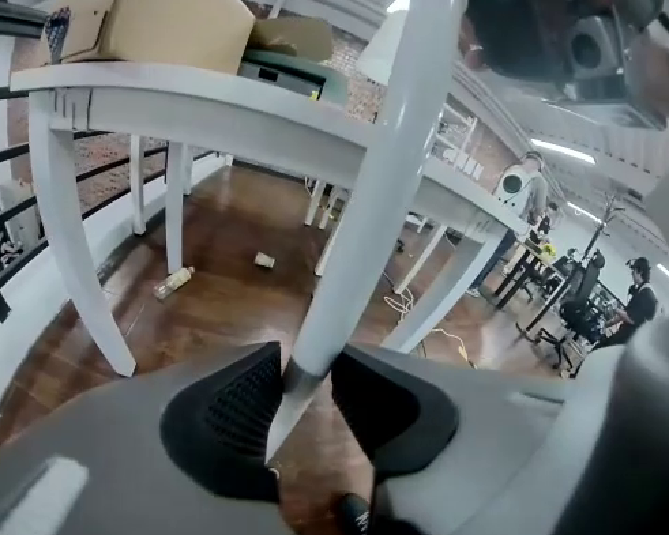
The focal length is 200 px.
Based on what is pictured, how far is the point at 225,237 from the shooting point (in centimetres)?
117.7

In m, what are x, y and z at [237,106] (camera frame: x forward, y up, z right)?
(0.135, 0.142, -0.082)

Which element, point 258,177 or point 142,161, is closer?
point 142,161

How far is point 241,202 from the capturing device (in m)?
1.681

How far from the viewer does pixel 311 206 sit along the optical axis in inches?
67.38

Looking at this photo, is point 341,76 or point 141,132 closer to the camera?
point 141,132

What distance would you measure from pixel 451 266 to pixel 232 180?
236.5 cm

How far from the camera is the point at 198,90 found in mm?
107

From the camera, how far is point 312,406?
65.8 centimetres

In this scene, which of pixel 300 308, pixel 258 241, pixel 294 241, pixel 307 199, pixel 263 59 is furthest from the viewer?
pixel 307 199

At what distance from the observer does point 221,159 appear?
91.33 inches

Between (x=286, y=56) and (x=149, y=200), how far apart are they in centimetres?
131.9

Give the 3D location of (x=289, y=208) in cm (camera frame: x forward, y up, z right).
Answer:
(197.3, 59.1, -44.7)

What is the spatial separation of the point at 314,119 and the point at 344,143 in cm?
4.5

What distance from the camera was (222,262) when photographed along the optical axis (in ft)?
3.294

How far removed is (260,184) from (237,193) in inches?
22.91

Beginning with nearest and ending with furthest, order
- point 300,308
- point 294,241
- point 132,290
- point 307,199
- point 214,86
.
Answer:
1. point 214,86
2. point 132,290
3. point 300,308
4. point 294,241
5. point 307,199

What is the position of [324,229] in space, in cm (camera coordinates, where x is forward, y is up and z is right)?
(189.5, 35.7, -8.5)

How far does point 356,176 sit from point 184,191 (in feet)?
5.771

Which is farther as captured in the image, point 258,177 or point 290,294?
point 258,177

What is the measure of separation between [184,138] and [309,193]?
272.7cm

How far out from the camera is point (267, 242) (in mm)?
1336

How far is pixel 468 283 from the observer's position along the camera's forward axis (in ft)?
1.379
